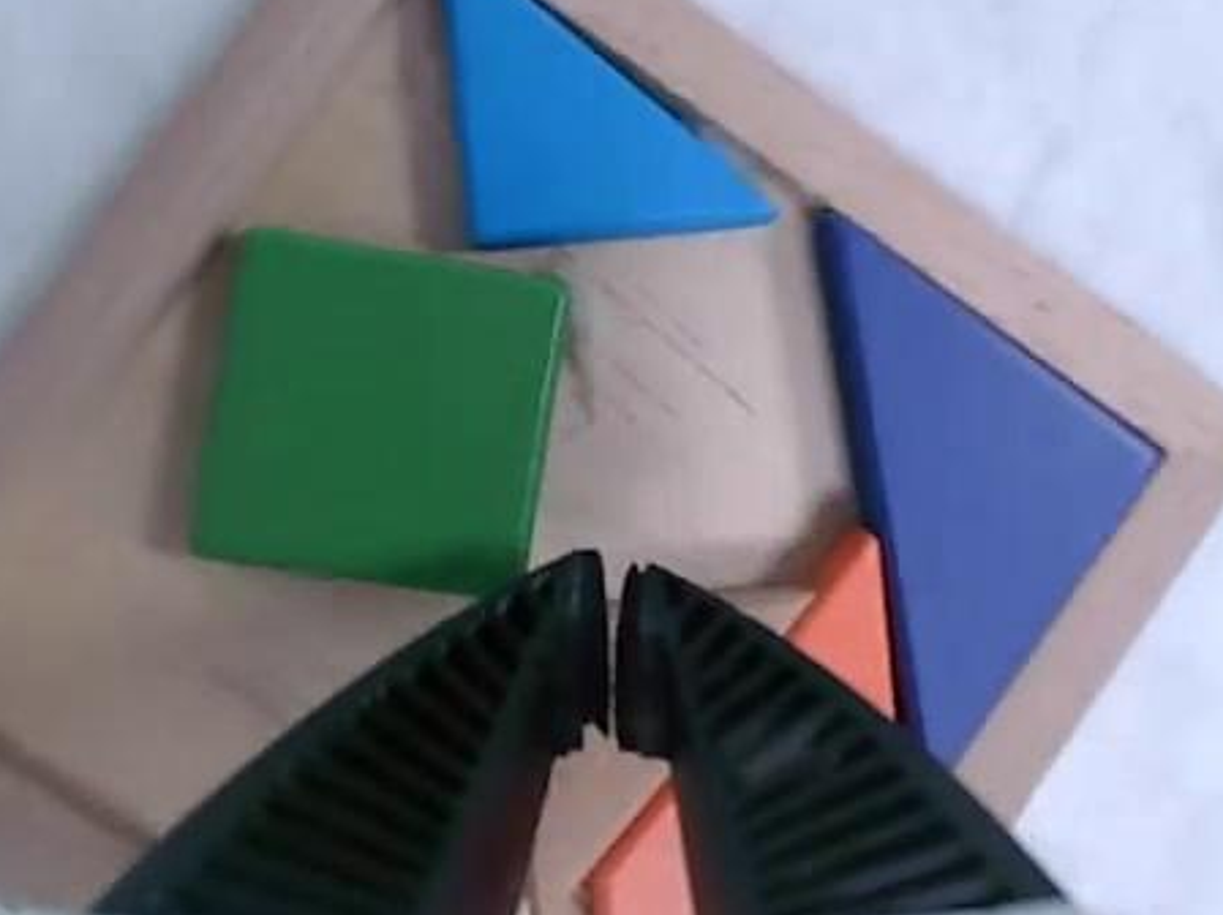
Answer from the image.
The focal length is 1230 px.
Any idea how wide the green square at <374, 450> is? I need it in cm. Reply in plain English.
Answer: The physical width of the green square at <374, 450> comes out to 3.6 cm.
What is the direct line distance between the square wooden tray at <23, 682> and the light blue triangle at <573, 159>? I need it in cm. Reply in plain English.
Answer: The direct distance between the square wooden tray at <23, 682> and the light blue triangle at <573, 159> works out to 8.5 cm.
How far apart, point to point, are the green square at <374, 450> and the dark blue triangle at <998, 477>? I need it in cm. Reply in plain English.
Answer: Measured point to point, the green square at <374, 450> and the dark blue triangle at <998, 477> are 7.1 cm apart.
